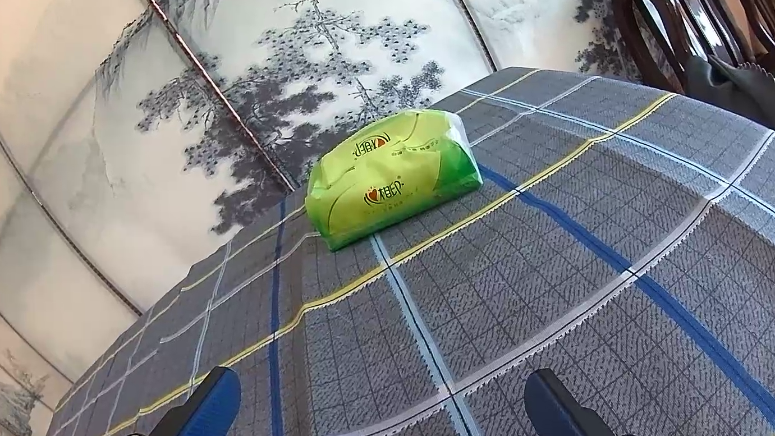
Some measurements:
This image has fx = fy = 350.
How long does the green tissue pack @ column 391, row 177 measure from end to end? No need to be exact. ~14 centimetres
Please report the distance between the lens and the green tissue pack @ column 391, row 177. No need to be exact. ~25 centimetres
